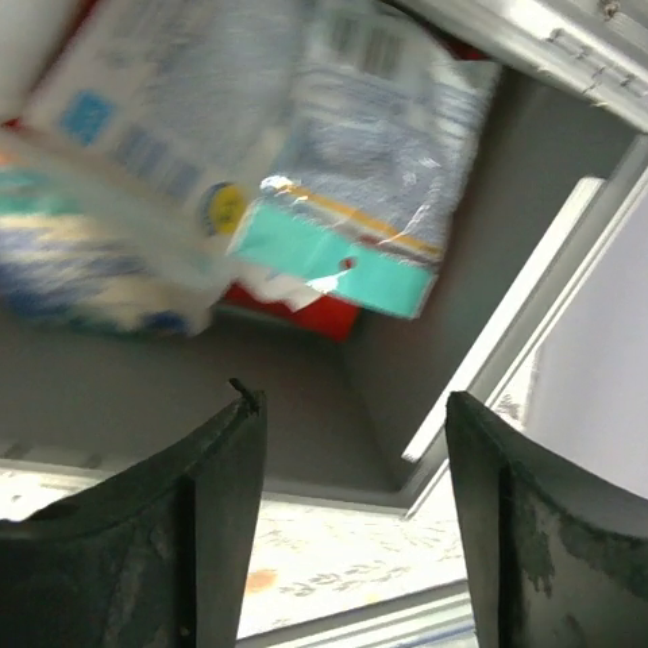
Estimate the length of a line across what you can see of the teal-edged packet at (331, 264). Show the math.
Real size ≈ 2.2 cm
Edge pixels: (320, 292), (343, 236)
Size in pixels = √((343 − 320)² + (292 − 236)²) = 61 px
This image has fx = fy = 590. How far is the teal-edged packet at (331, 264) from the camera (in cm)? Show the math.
Distance from the camera = focal length × real size ÷ size in pixels = 590 × 2.2 ÷ 61 = 21.3 cm
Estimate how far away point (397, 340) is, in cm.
23.9
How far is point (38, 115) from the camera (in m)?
0.172
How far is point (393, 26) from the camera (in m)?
0.181
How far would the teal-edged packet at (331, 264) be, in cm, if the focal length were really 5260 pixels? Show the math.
Distance from the camera = focal length × real size ÷ size in pixels = 5260 × 2.2 ÷ 61 = 189.7 cm
